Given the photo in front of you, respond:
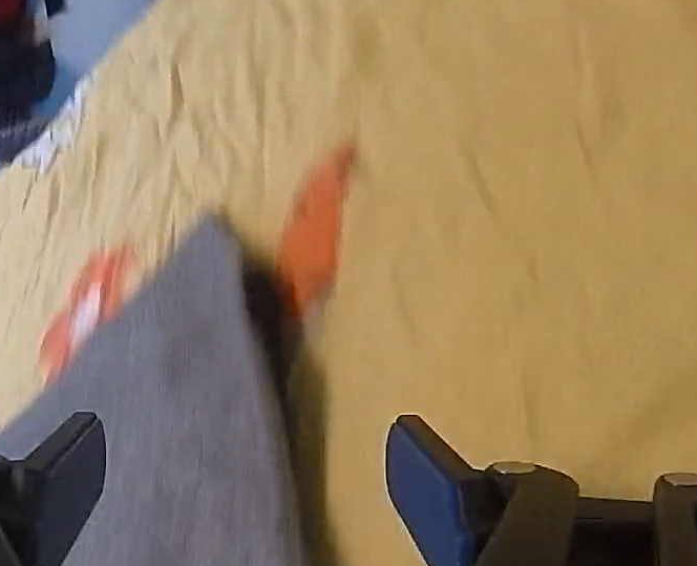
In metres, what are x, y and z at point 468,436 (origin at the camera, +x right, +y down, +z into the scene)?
(0.034, 0.043, 0.215)

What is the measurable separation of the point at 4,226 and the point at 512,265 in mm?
574

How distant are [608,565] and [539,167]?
0.586ft

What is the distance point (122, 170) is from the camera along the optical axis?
524 mm

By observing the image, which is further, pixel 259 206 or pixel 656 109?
pixel 259 206

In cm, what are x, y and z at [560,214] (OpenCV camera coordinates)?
(6.5, -2.0, 23.2)

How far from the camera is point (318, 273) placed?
30.5 cm

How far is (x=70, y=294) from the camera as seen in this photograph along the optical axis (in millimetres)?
480

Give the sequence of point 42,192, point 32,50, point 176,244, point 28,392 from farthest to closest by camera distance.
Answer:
point 32,50
point 42,192
point 28,392
point 176,244

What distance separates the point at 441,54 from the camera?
324mm

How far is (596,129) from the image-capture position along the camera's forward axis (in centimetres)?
23.8

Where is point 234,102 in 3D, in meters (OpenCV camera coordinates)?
(-0.067, -0.107, 0.452)

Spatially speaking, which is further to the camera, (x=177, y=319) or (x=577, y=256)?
(x=177, y=319)

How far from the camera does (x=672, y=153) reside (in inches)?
8.31

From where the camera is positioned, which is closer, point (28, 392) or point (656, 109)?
point (656, 109)

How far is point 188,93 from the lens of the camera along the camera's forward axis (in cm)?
51.4

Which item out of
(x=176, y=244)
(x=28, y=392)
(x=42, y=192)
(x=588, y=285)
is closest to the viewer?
(x=588, y=285)

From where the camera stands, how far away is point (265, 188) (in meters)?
0.37

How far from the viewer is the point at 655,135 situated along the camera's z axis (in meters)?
0.22

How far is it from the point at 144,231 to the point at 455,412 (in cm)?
27.8

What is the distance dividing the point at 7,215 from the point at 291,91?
0.40 meters

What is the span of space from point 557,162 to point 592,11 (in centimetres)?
6.9

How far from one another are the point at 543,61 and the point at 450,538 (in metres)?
0.21
